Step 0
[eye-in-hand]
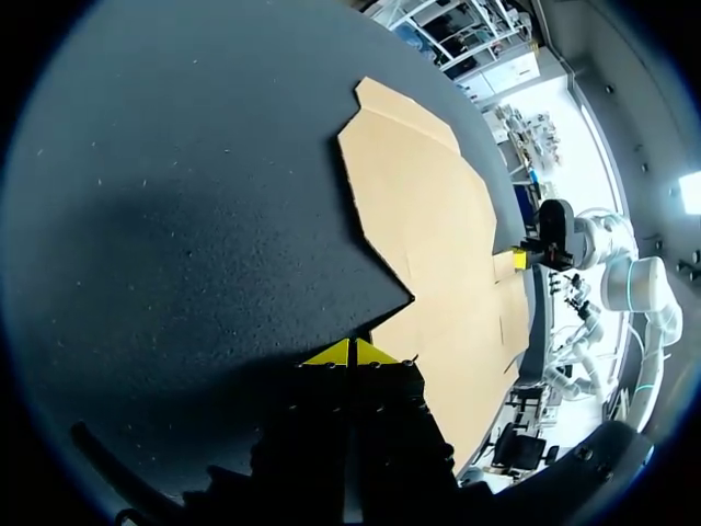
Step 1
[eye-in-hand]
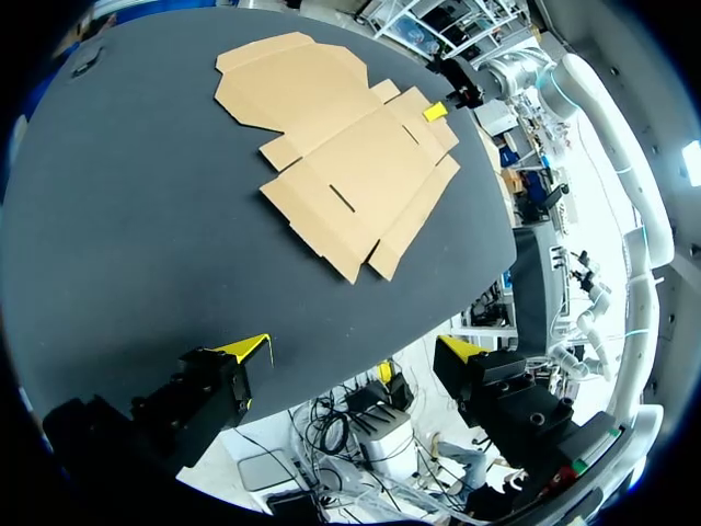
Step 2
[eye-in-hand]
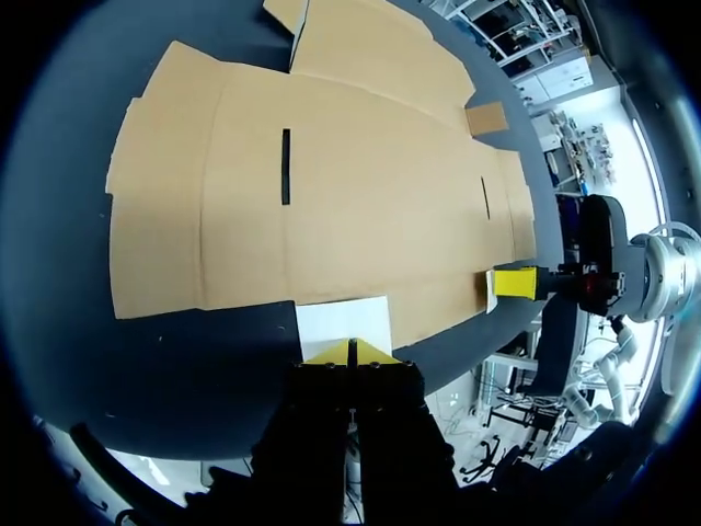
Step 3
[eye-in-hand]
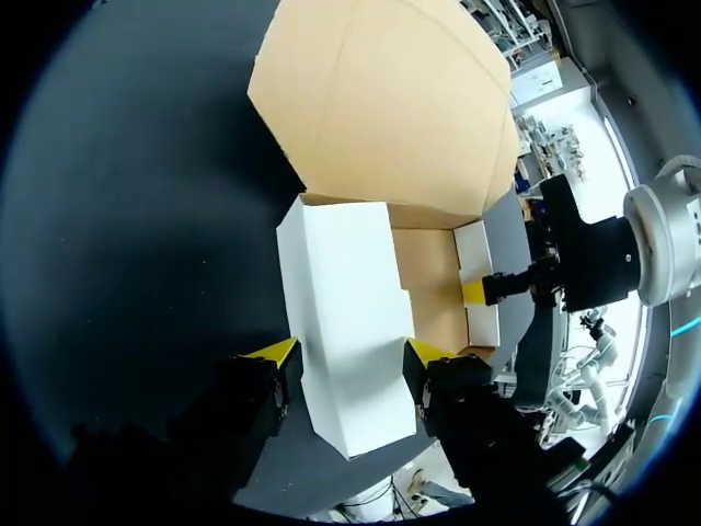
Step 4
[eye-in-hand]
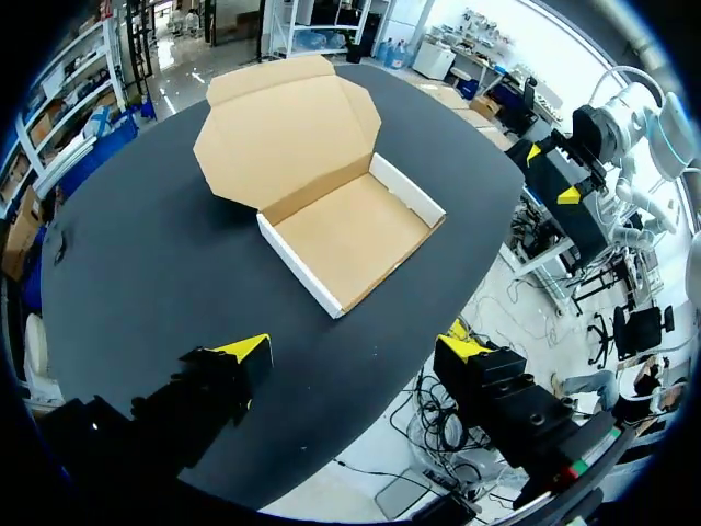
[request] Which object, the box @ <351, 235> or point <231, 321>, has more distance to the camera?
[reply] The box @ <351, 235>.
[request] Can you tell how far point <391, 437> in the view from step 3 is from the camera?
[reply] 3.9 in.
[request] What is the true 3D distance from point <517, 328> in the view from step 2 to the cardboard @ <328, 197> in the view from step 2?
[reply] 10.4 in.
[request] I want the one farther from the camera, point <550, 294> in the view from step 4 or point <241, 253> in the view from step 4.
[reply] Point <550, 294> in the view from step 4.
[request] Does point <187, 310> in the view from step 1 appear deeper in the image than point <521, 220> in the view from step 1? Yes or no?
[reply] No.
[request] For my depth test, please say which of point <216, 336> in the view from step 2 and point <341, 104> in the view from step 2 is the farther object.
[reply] Point <341, 104> in the view from step 2.
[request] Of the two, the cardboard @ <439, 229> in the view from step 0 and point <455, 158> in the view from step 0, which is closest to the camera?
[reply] The cardboard @ <439, 229> in the view from step 0.
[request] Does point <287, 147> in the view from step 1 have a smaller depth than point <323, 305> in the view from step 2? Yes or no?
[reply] No.
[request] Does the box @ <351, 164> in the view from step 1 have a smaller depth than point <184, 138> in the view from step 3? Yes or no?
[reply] No.
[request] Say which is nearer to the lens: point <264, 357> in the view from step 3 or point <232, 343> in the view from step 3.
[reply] Point <264, 357> in the view from step 3.
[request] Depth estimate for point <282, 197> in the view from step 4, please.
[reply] 10.0 in.
